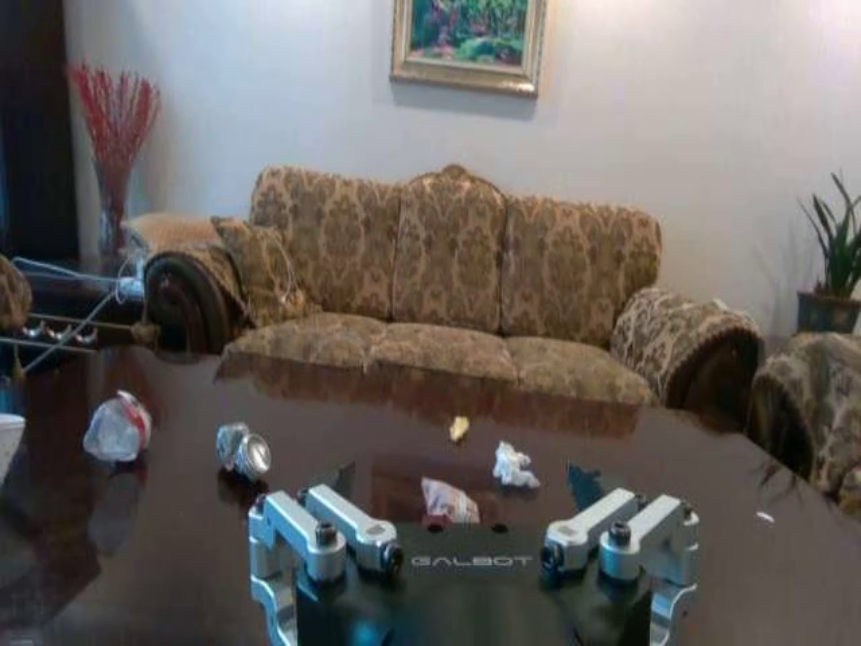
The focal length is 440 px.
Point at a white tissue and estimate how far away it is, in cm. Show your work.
Pixel: (513, 463)
Edge pixels: (515, 486), (519, 453)
Apparent size = sqrt((519 - 515)**2 + (486 - 453)**2) = 33 px
Actual size ~ 5.5 cm
Depth = focal length * actual size / apparent size = 440 * 5.5 / 33 = 73.3 cm
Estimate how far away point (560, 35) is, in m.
2.245
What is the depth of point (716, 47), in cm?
219.7
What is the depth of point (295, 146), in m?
2.382
